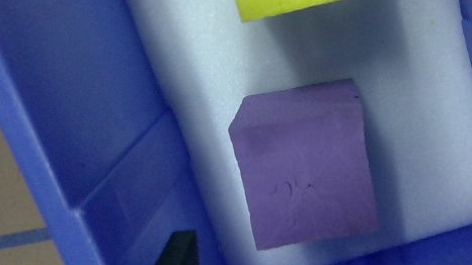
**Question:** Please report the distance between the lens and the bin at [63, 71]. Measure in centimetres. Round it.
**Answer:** approximately 18 centimetres

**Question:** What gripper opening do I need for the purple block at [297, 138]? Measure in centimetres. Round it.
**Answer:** approximately 6 centimetres

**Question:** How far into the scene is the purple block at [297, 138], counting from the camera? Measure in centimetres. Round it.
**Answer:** approximately 21 centimetres

